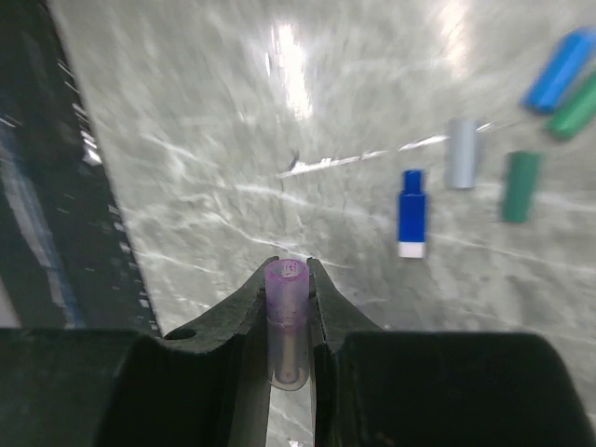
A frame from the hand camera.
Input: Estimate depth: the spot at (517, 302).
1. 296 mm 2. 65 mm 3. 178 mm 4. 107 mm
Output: 3
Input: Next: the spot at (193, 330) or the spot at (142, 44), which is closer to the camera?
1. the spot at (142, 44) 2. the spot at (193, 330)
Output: 2
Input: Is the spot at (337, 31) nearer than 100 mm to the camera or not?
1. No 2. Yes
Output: 1
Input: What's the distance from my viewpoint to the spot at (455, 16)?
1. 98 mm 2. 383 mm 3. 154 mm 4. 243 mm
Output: 3
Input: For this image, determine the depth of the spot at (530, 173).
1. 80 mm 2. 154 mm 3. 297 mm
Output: 2
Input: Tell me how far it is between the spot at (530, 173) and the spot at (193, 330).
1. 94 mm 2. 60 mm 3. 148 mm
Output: 3
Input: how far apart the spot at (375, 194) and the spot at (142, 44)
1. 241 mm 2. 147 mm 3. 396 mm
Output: 2
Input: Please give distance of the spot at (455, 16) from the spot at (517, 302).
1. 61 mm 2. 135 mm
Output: 2
